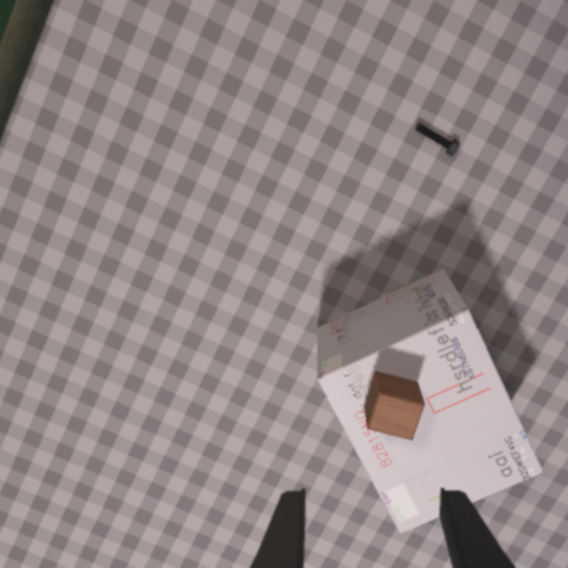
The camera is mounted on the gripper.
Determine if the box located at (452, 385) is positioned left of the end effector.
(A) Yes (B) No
B
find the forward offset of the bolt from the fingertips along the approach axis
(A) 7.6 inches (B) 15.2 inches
B
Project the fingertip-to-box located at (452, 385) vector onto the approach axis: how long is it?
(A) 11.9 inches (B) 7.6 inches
A
